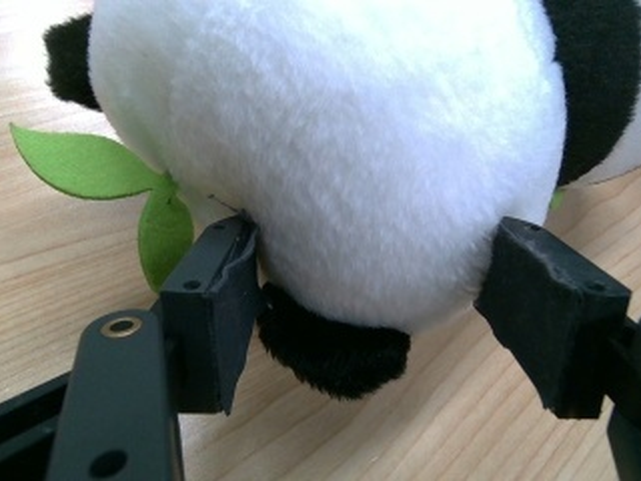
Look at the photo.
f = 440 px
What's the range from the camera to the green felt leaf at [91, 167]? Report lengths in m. 0.109 m
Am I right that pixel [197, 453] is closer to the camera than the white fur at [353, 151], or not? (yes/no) No
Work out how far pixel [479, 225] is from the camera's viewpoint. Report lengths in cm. 8.9 cm
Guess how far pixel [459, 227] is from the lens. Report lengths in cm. 8.7 cm
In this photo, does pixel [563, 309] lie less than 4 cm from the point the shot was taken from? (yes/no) No
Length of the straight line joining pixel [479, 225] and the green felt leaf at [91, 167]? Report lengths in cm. 9.4 cm
